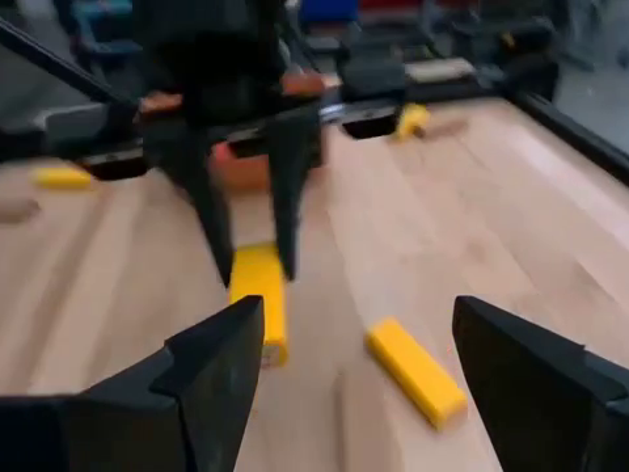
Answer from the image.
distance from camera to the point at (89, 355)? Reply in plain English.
Along the camera's viewing axis, the point at (89, 355) is 31.0 cm out.

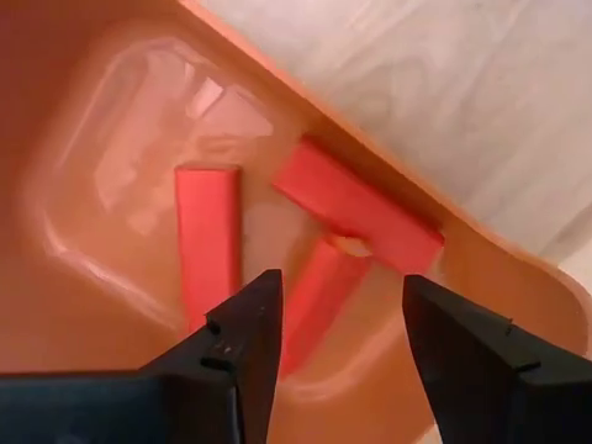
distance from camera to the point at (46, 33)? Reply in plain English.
Along the camera's viewing axis, the point at (46, 33) is 13.8 cm out.

